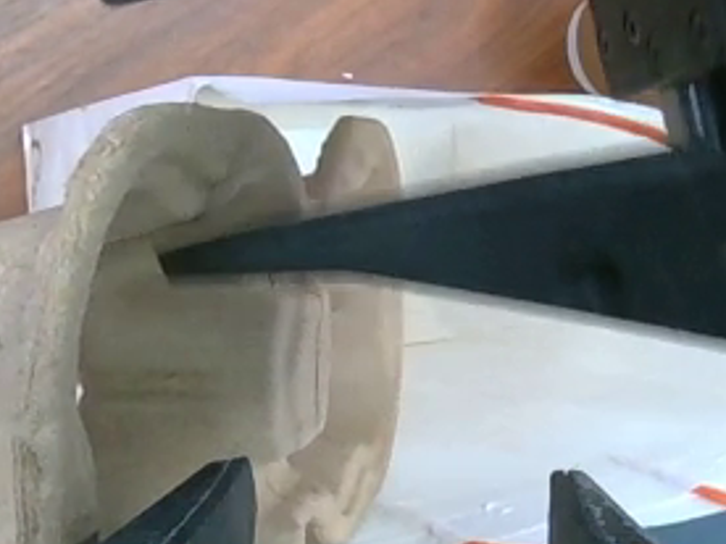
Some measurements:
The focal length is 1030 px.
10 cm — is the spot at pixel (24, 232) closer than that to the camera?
no
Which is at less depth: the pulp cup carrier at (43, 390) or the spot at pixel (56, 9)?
the pulp cup carrier at (43, 390)
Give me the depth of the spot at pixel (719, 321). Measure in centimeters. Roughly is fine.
11 cm
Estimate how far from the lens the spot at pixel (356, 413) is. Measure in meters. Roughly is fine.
0.23 m
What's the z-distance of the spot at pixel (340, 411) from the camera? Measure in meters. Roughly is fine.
0.23 m
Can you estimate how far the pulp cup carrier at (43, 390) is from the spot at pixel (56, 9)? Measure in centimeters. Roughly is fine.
36 cm
